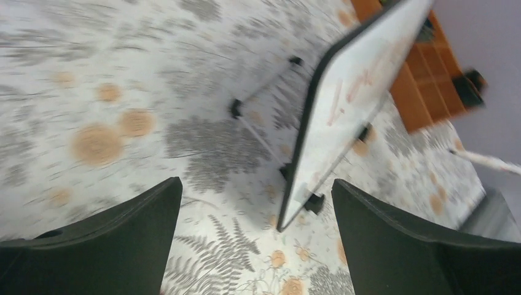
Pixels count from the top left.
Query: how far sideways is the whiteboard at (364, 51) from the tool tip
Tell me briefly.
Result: It comes to 73 millimeters right.
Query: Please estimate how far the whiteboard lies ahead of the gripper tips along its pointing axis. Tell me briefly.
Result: 87 millimeters in the pointing direction.
